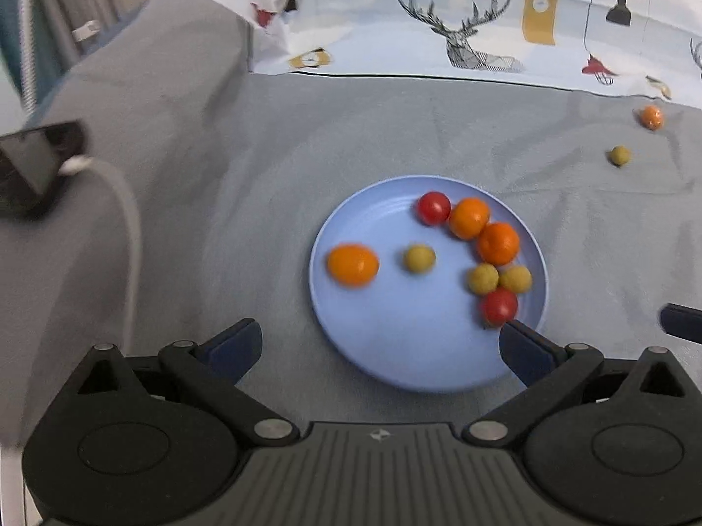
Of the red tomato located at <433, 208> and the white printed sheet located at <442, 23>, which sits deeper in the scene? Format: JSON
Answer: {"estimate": "white printed sheet"}
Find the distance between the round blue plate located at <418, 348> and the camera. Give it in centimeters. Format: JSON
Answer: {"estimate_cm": 27.2}
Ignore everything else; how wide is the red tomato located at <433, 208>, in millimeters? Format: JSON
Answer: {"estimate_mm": 33}
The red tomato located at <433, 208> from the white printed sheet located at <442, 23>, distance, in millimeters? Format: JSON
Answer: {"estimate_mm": 401}
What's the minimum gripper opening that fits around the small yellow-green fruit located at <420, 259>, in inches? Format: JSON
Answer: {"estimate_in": 1.1}
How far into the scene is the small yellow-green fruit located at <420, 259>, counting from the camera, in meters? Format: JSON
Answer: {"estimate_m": 0.298}
